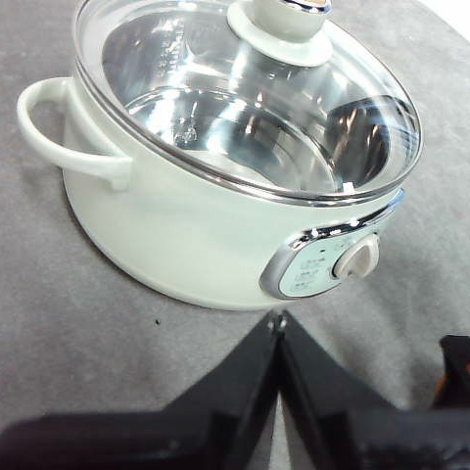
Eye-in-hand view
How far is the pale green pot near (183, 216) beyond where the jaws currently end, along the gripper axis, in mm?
120

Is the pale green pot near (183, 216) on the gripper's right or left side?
left

